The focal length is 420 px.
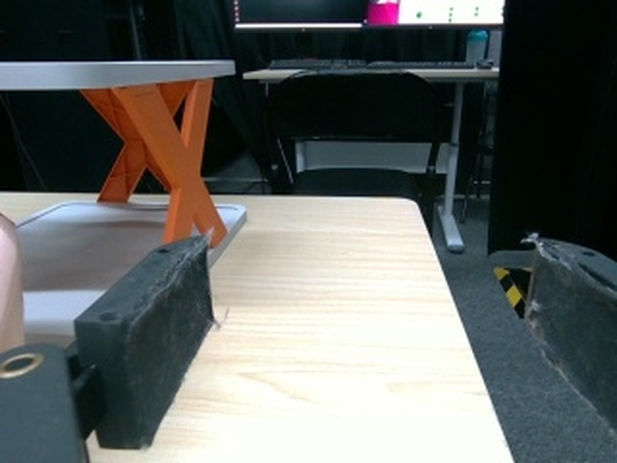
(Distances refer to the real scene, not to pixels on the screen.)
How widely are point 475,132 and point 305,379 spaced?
212.6cm

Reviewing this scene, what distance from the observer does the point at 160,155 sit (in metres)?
0.287

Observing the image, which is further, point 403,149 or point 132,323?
point 403,149

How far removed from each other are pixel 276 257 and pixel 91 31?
1635 millimetres

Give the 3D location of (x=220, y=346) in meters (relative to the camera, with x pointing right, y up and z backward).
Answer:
(-0.058, -0.076, -0.281)

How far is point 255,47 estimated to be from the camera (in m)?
2.229

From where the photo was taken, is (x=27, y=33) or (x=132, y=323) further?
(x=27, y=33)

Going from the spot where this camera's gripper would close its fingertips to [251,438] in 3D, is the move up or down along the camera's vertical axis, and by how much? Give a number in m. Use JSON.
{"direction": "down", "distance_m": 0.098}

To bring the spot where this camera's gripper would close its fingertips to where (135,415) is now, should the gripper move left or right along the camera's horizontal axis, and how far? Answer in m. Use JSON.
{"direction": "left", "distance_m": 0.043}

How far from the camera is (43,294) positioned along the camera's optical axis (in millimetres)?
329

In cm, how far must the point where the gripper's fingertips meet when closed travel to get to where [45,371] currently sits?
7.4

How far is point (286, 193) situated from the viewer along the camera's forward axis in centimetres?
125.7

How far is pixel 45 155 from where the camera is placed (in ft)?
5.686

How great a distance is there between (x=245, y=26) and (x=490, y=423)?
211.2cm

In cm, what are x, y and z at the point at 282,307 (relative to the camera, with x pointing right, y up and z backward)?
(-1.9, -5.8, -32.0)

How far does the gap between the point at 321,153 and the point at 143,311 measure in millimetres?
2129

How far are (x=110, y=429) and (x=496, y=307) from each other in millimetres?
1530

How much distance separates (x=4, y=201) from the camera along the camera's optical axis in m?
0.576

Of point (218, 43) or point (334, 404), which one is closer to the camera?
point (334, 404)

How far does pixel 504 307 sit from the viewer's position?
1416mm

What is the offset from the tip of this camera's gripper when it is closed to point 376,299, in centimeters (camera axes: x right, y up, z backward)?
(3.9, -4.7, -21.3)

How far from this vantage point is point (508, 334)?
1279mm

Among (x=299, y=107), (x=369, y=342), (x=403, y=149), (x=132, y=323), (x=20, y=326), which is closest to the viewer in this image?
(x=132, y=323)

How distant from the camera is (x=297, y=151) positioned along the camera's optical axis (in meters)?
2.171

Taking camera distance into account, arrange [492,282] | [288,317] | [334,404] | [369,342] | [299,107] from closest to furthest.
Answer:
[334,404] < [369,342] < [288,317] < [299,107] < [492,282]

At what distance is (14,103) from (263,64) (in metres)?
1.144

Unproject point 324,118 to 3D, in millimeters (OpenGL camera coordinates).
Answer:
(42, 281, -1042)
